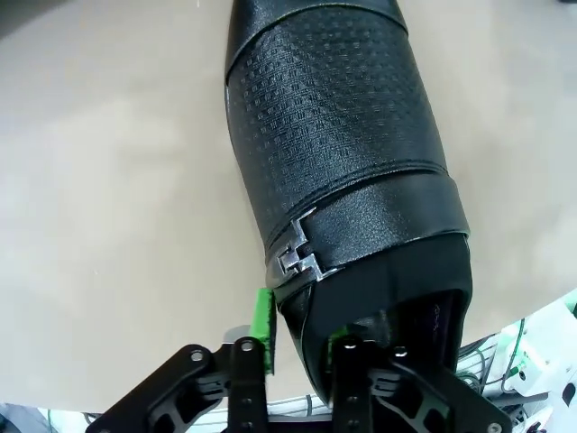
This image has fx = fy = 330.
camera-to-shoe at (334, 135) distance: 11.1 cm
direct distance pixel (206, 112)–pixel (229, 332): 13.2 cm
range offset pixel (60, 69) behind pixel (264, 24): 2.0 cm
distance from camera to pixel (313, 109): 11.4 cm
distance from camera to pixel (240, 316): 20.3 cm
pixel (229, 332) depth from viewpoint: 19.5 cm
